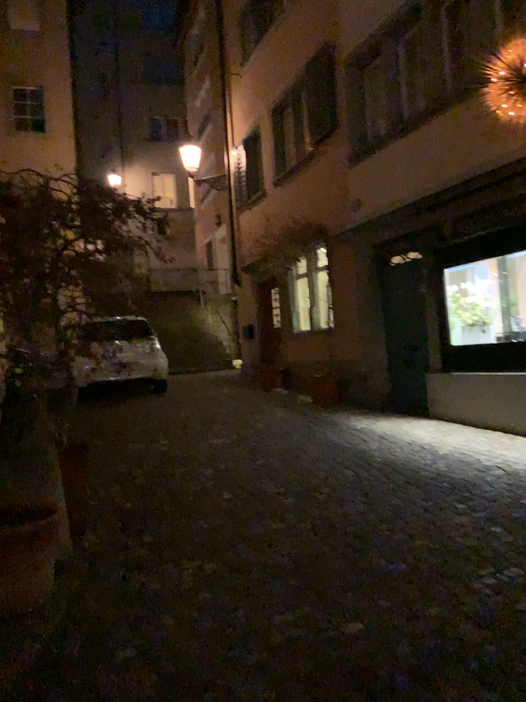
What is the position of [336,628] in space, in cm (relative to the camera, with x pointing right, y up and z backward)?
(32, -122, -251)

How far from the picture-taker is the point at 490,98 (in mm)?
4602

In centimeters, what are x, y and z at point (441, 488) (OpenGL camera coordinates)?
(133, -107, -431)

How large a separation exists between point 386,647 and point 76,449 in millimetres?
2320

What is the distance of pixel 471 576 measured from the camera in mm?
2875

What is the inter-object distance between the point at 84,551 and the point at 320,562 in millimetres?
1442

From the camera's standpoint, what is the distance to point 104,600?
292 cm

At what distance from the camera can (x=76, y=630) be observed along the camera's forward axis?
2.63 meters

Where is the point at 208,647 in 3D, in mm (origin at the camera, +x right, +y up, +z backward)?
(-228, -1288, -2471)

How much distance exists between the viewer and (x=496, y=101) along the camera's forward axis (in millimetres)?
4555

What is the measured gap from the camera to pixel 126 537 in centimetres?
382

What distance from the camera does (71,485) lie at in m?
3.73

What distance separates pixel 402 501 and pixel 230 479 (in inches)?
60.5

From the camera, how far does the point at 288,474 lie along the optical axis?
4.98 metres

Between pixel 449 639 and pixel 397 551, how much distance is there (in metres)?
0.92

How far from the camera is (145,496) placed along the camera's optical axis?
472cm
